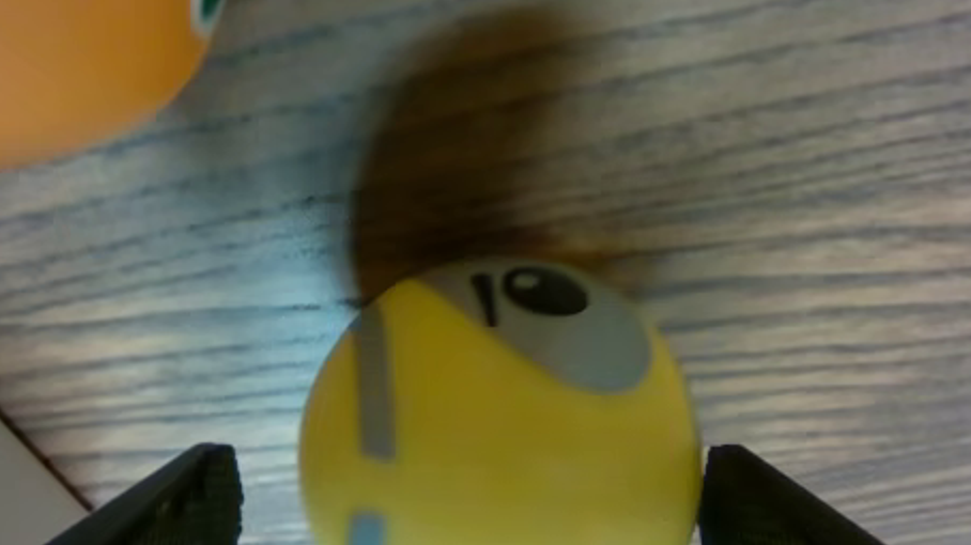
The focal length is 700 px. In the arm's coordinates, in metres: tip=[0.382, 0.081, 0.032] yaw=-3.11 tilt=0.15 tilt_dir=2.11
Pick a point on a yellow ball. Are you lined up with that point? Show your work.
Yellow ball: pixel (499, 454)
Where the gripper would land: (456, 484)
Error right in the image ≈ 0.004 m
Error up in the image ≈ 0.013 m
Image right, in the arm's axes = (cos(yaw), sin(yaw)) = (cos(-3.11), sin(-3.11)) = (-1.000, -0.032)
Image up, in the arm's axes = (-sin(yaw), cos(yaw)) = (0.032, -1.000)
Move = error right × image right + error up × image up = 0.004 × (-1.000, -0.032) + 0.013 × (0.032, -1.000) = (-0.004, -0.013) m
Target = tip + move = (0.382, 0.081) + (-0.004, -0.013) = (0.378, 0.068) m
Distance to move = √((-0.004)² + (-0.013)²) = 0.014 m
Lined up (within 0.02 m)? 0.014 < 0.02, so yes
